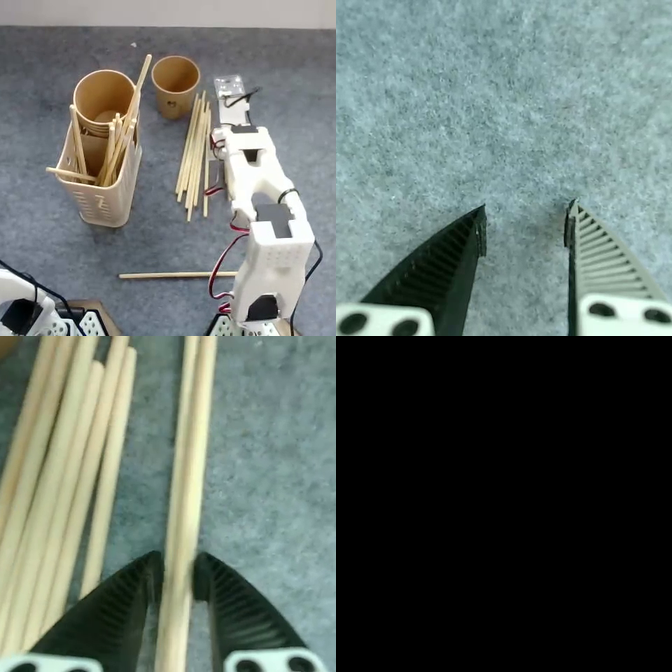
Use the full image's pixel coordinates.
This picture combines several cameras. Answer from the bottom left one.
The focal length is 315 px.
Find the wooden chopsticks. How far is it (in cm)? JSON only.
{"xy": [188, 441], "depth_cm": 11.4}
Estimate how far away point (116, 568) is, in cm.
11.9
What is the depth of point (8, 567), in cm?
11.2
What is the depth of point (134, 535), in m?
0.12
